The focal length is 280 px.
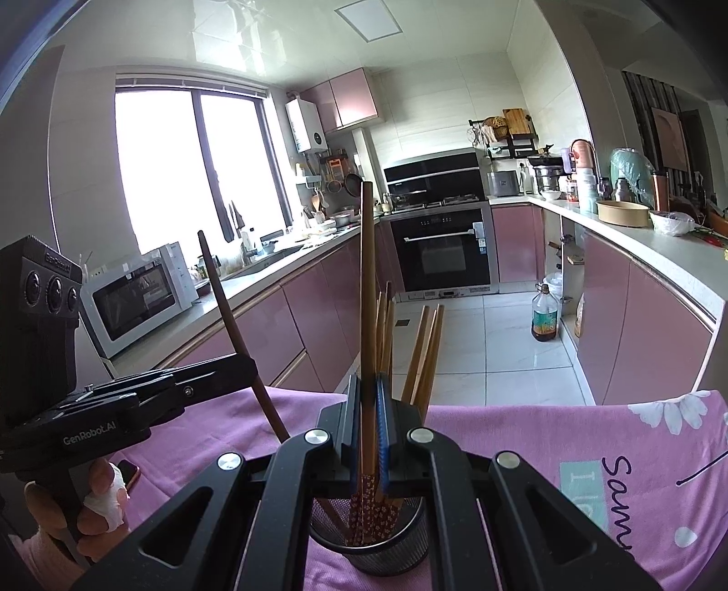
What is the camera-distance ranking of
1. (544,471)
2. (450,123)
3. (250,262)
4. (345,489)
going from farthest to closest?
(450,123)
(250,262)
(544,471)
(345,489)

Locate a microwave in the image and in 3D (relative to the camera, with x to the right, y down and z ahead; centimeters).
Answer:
(137,298), at (-71.5, -5.1, 65.9)

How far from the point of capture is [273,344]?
3.329ft

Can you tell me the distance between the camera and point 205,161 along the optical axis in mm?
1387

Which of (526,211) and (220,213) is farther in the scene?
(526,211)

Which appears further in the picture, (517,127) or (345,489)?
(517,127)

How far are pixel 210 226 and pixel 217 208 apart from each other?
13.4 cm

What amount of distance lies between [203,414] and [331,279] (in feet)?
3.713

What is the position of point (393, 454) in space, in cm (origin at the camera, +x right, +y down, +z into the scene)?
(0.8, 3.9, 7.1)

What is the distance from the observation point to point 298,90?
78.29 inches

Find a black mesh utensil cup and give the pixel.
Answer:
(373, 548)

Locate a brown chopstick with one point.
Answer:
[367, 282]

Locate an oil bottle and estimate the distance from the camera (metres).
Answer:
(544, 314), 1.378 metres

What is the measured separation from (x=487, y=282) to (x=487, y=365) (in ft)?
3.133

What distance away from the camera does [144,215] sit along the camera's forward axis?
1038mm

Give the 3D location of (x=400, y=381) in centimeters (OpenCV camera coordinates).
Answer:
(19.6, 37.0, 151.6)

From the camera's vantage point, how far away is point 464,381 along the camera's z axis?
4.491 ft

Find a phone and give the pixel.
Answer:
[128,471]

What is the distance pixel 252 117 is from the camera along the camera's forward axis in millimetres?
1755

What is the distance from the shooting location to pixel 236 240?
1.442 m

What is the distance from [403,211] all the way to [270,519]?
2.293 metres

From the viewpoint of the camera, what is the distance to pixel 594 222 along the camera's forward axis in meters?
0.697
